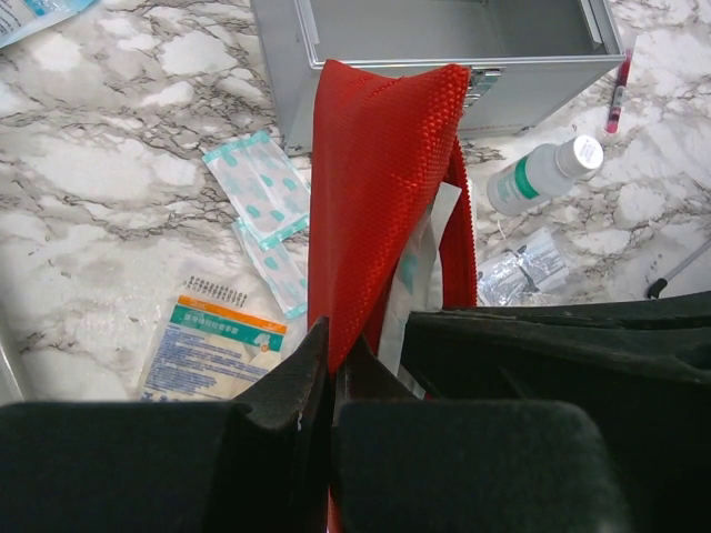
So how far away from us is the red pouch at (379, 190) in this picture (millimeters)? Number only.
97

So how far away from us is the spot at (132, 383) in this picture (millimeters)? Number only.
297

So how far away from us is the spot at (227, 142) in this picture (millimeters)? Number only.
349

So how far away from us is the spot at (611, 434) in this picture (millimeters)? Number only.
93

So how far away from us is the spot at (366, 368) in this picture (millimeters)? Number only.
98

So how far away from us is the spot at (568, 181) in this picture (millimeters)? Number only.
346

